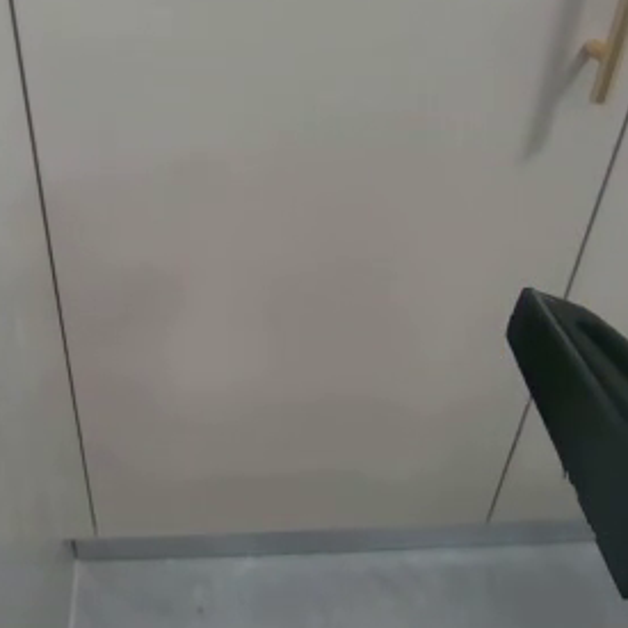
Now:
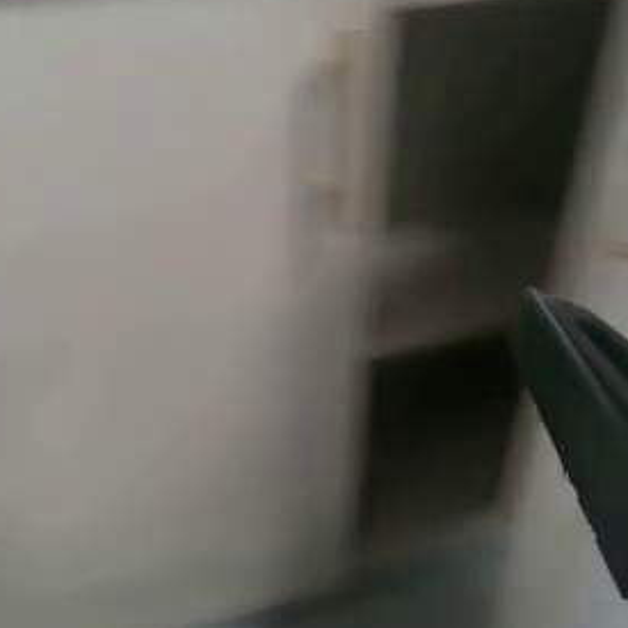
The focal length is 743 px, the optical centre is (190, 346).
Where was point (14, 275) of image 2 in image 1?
[214, 94]
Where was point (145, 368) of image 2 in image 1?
[331, 234]
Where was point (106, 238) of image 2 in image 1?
[323, 68]
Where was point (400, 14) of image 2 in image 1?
out of view
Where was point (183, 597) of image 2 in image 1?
[312, 501]
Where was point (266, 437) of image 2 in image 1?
[444, 344]
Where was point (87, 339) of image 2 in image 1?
[277, 186]
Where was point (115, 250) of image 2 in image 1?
[330, 84]
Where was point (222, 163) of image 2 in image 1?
out of view
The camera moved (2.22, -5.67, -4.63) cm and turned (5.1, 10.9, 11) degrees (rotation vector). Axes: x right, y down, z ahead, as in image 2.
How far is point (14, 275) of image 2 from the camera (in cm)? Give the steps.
In image 1: (214, 94)
Lens distortion: small
Without the rotation = (214, 94) rotated by (-5.1, -10.9, -11) degrees = (31, 175)
Parallax in y = 175 − 275 = -100 px
Pixels from centre = 175 − 346 = -171 px
Depth = (focal length × move down − pixels from centre × move ahead) / parallax = (743 × (-5.67) − (-171) × (-4.63)) / (-100) = (-4212.81 − 791.73) / (-100) = -5004.54 / (-100) = 50.0 cm
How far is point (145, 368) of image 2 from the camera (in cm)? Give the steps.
In image 1: (331, 234)
Lens distortion: small
Without the rotation = (331, 234) rotated by (-5.1, -10.9, -11) degrees = (171, 291)
Parallax in y = 291 − 368 = -77 px
Pixels from centre = 291 − 346 = -55 px
Depth = (focal length × move down − pixels from centre × move ahead) / parallax = (743 × (-5.67) − (-55) × (-4.63)) / (-77) = (-4212.81 − 254.65) / (-77) = -4467.46 / (-77) = 58.0 cm
